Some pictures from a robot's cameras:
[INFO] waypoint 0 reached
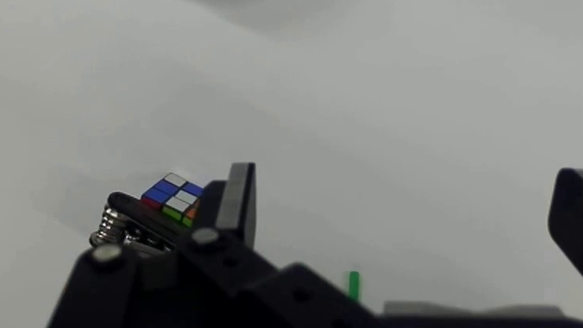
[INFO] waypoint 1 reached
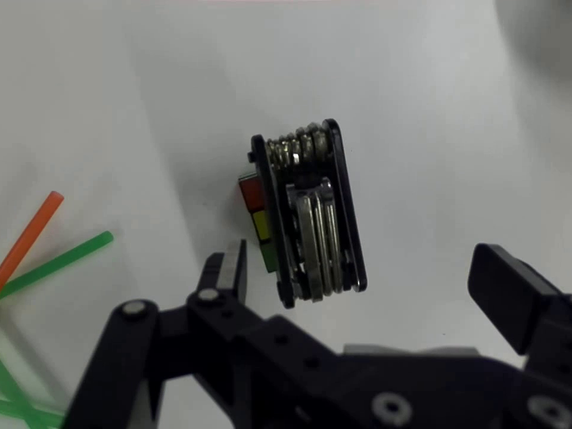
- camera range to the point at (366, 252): 28.4 cm.
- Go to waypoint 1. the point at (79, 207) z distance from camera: 25.6 cm.
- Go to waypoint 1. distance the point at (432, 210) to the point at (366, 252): 5.4 cm.
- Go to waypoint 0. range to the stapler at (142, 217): 38.8 cm.
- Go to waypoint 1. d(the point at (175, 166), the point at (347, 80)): 12.4 cm.
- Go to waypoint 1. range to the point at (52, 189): 25.3 cm.
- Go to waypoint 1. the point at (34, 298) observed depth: 26.1 cm.
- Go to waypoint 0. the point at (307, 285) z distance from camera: 9.6 cm.
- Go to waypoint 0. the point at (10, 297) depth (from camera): 53.7 cm.
